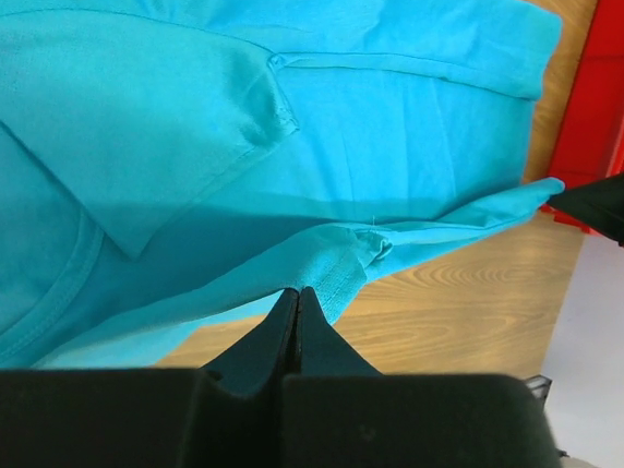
Point 559,37 — depth? Report lengths in mm. Just the number.
=> 488
Please estimate how far point 597,366 lies from point 241,218. Report lengths in mm. Just the number.
=> 736
What depth would a depth sensor at the camera report for point 20,181? Report lengths in mm. Just the number.
=> 223
in the picture how much farther away point 597,366 is than point 326,110
Report lengths in mm. Just the number.
=> 400
Estimate the camera's range to point 105,403. Report lengths in mm. Just the number.
=> 32
Give the depth of point 610,275 relative to the camera. Report lengths in mm. Just the number.
=> 721
